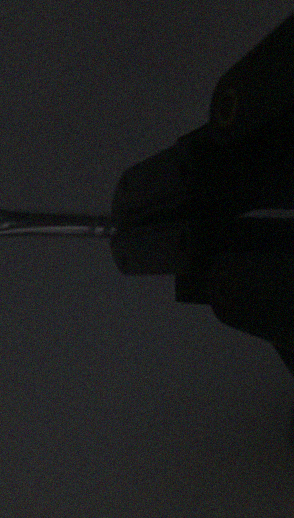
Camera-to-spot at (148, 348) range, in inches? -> 7.1
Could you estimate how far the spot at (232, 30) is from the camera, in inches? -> 6.2
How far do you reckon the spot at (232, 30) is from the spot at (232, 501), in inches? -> 6.8
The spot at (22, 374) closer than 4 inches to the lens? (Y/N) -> N
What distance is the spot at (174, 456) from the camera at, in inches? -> 7.3
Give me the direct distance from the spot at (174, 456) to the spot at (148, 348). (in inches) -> 1.8
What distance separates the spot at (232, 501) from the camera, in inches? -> 7.3
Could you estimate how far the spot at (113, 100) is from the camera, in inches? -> 6.5
